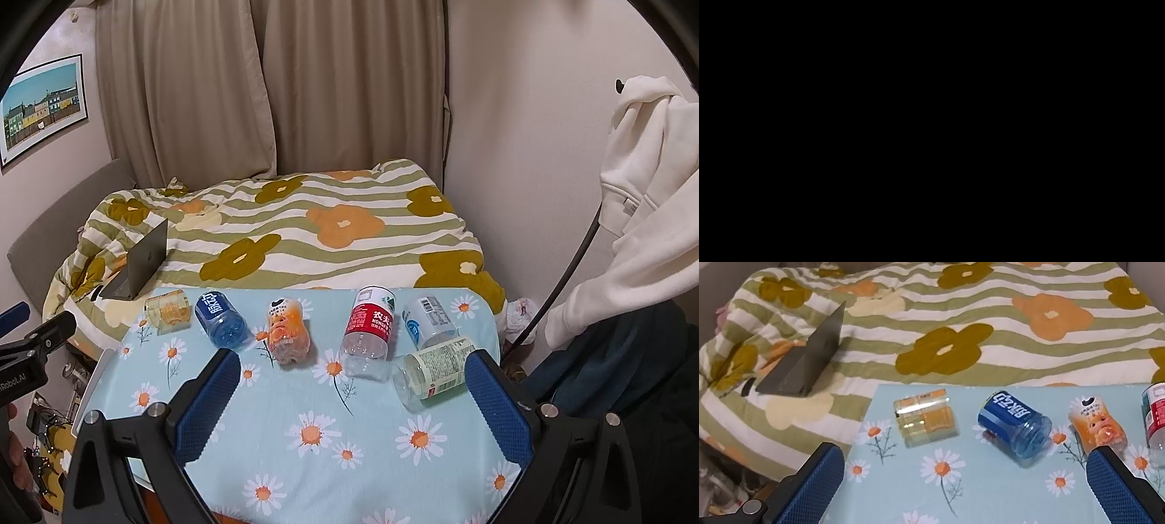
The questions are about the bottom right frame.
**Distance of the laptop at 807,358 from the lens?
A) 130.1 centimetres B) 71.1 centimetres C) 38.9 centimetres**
B) 71.1 centimetres

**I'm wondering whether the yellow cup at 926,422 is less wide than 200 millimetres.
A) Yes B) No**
A) Yes

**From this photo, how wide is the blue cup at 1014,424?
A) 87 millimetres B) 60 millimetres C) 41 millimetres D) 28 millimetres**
B) 60 millimetres

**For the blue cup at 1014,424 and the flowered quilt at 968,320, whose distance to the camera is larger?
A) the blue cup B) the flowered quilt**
B) the flowered quilt

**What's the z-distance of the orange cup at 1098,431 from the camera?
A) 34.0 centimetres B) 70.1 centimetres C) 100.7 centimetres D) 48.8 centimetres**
A) 34.0 centimetres

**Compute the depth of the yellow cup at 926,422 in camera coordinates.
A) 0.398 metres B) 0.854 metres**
A) 0.398 metres

